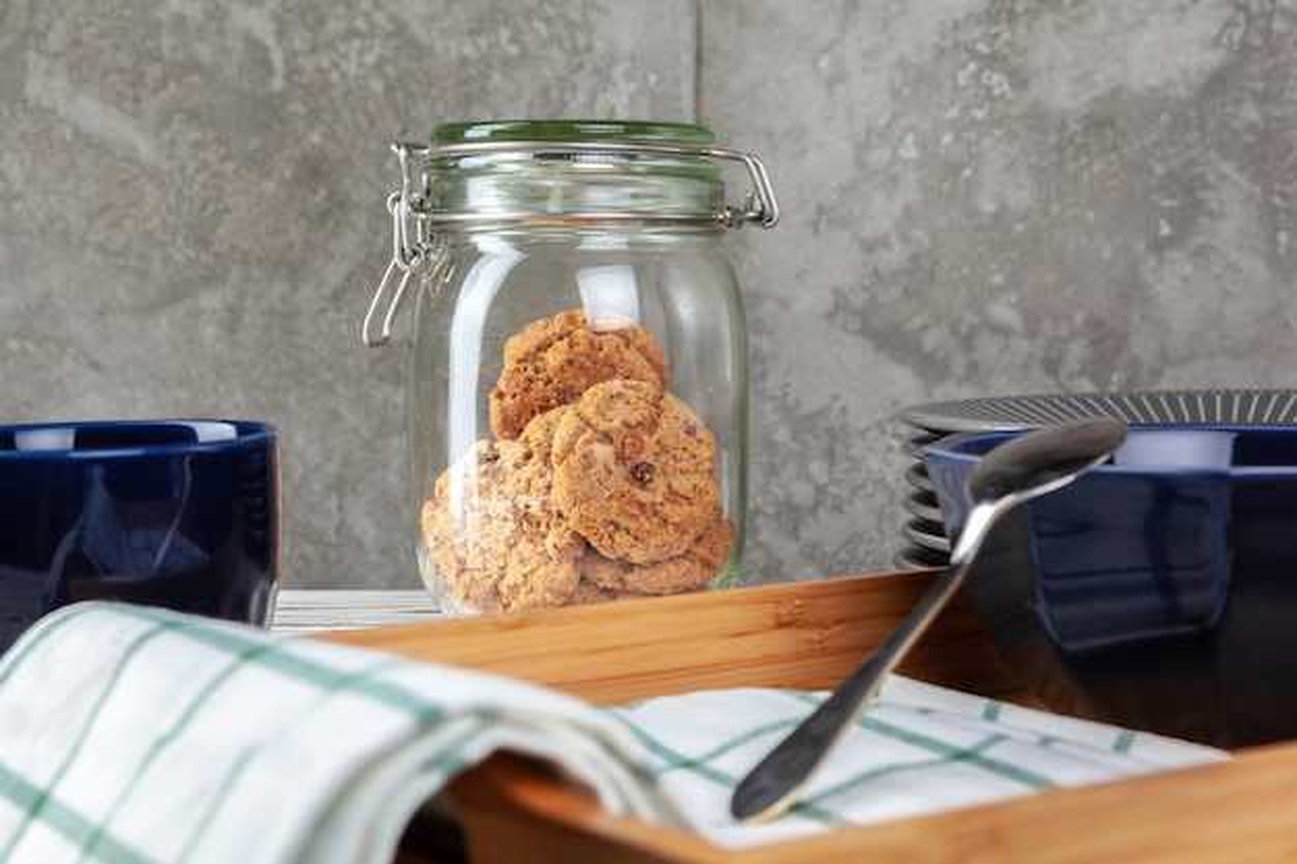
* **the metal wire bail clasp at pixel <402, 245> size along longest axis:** 7.7 centimetres
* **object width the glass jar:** 13.3 centimetres
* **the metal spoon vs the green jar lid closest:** The metal spoon
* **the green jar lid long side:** 9.7 centimetres
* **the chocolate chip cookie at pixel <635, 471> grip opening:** 5.7 centimetres
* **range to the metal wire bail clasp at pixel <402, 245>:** 106.2 centimetres
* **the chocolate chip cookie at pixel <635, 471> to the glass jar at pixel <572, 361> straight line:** 4.4 centimetres
